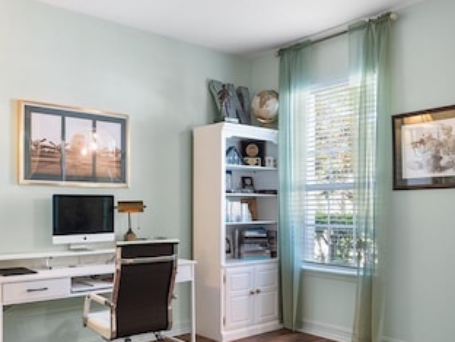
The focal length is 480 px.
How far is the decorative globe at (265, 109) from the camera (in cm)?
490.2
